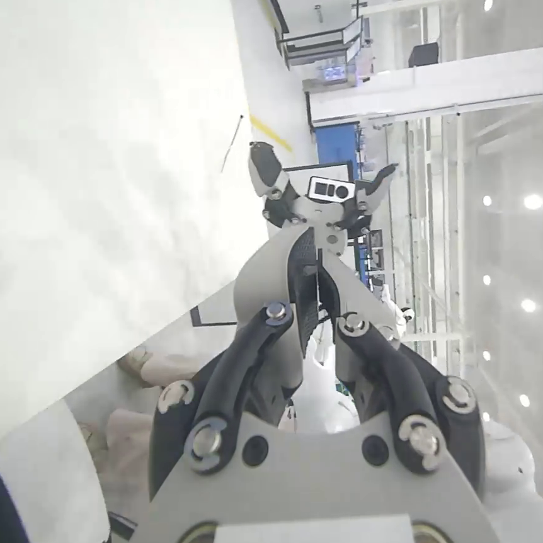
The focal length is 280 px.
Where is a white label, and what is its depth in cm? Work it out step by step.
Location: (363, 538)
Endpoints: (215, 538), (412, 538)
Size in the image = 412 - 215 = 197 px
True size: about 3.3 cm
Distance = focal length * true size / size in the image = 280 * 3.3 / 197 = 4.7 cm
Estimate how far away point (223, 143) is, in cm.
54.7
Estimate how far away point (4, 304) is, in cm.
18.0
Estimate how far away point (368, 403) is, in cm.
7.8
